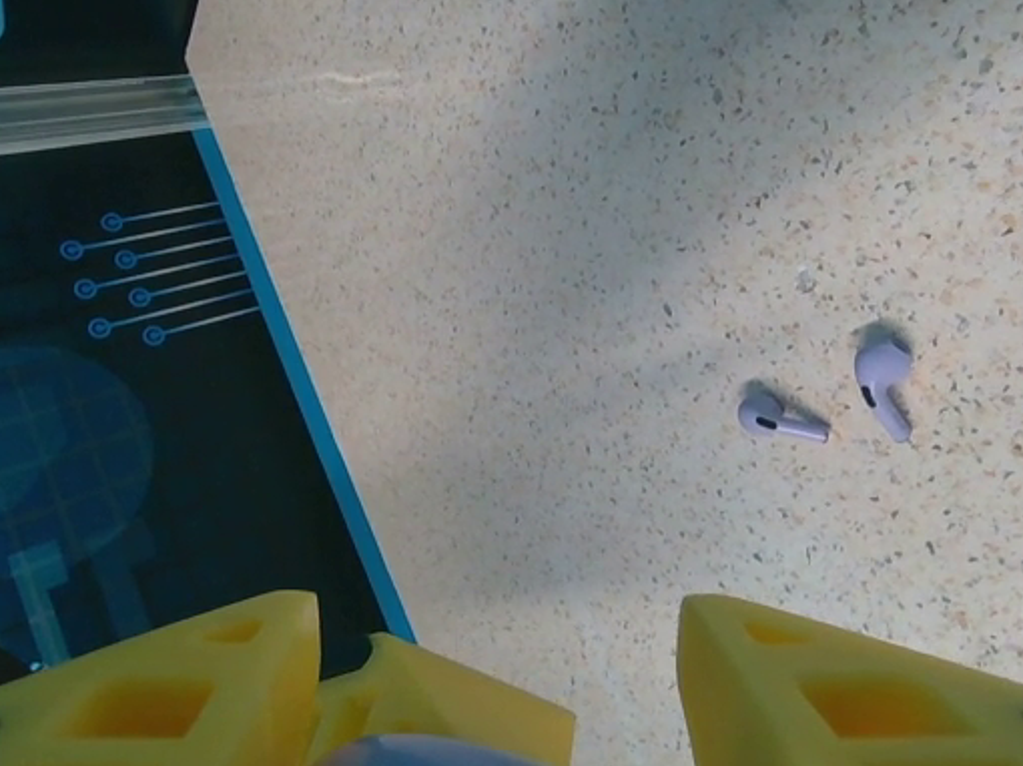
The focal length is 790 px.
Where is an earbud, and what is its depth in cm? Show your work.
Position in the image: (881, 363)
Edge pixels: (883, 341), (883, 426)
Span in the image = 426 - 341 = 85 px
True span ≈ 2.6 cm
Distance = focal length * true span / span in the image = 790 * 2.6 / 85 = 24.2 cm
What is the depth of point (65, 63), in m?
0.655
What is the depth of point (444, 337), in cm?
46.4
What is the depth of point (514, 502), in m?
0.450
